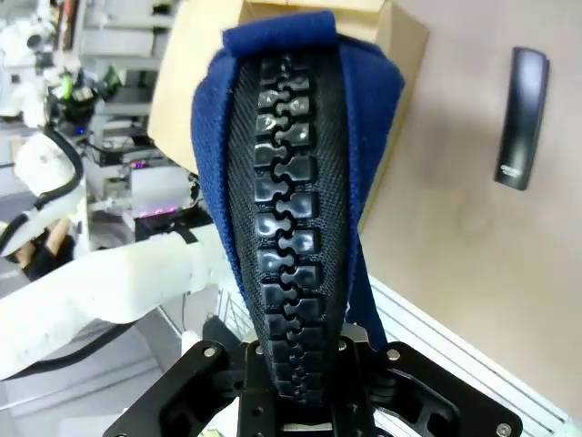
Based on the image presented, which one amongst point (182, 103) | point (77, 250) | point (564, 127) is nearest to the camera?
point (564, 127)

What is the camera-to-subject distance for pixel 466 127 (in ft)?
0.87

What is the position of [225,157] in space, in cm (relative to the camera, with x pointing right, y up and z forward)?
(-1.4, 1.5, 6.9)

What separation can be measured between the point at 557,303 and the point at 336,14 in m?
0.33

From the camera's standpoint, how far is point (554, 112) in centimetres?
20.2

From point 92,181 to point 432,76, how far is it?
2.23m

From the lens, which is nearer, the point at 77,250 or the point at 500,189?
the point at 500,189

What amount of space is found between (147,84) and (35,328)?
7.181 feet

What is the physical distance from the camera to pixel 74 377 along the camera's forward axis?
254.2 cm

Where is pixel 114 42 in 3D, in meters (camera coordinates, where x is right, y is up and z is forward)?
(-1.101, 1.142, 1.626)

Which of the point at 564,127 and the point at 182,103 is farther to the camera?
the point at 182,103

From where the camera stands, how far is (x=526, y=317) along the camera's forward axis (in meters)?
0.25

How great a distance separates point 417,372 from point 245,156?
8.0 cm

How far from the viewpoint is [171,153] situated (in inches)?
18.02

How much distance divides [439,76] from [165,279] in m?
0.47

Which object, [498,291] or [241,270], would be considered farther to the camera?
[498,291]

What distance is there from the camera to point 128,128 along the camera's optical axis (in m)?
2.08

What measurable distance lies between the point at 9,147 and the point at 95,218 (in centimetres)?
91.3

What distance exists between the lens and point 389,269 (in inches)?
13.88

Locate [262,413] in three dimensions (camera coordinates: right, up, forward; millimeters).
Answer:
(-8, -52, 82)

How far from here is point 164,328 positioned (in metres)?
3.24

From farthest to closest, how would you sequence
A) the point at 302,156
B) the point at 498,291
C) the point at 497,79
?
the point at 498,291
the point at 497,79
the point at 302,156

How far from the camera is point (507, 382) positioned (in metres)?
0.27
